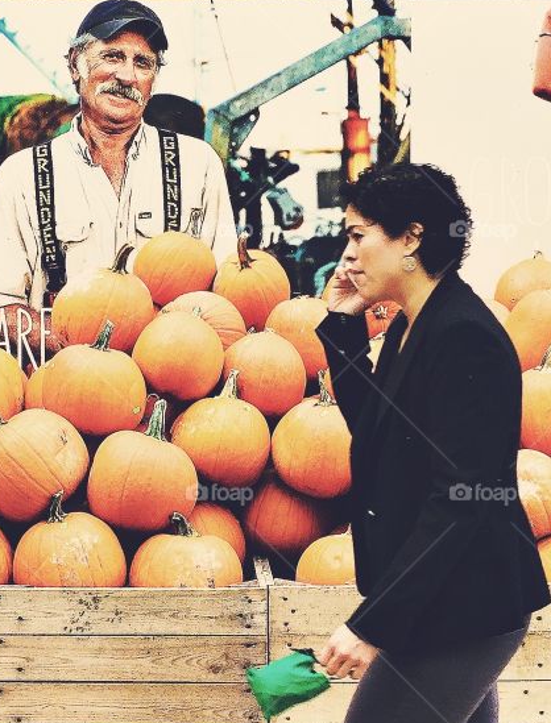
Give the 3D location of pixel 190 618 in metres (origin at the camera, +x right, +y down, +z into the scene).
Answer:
(-0.25, 0.75, 4.00)

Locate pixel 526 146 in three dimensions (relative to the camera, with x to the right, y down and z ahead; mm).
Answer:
(1312, -1124, 7350)

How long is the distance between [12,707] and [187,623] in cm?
57

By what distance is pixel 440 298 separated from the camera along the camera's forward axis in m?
3.11

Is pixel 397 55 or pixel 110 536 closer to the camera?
pixel 110 536

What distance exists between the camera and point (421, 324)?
10.1ft

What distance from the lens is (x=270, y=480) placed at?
4.64 metres

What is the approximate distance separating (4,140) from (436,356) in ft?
15.2

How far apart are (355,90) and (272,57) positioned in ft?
1.54

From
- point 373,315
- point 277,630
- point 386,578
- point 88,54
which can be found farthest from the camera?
point 88,54

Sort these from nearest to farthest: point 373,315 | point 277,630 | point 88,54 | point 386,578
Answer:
point 386,578
point 277,630
point 373,315
point 88,54

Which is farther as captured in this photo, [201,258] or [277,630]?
[201,258]

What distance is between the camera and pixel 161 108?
7.20m

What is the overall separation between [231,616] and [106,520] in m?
0.57

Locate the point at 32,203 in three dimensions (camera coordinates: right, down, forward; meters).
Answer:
(-1.26, -0.82, 7.11)

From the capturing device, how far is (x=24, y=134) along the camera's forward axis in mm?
7133

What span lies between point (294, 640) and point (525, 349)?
1.40 m

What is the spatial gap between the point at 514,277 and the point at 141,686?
2.19 metres

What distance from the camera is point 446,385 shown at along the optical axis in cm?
295

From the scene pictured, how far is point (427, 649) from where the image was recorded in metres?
2.94

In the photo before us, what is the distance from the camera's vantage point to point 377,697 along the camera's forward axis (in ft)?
9.75

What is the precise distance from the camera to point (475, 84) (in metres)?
7.33

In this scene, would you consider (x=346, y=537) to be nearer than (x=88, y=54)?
Yes
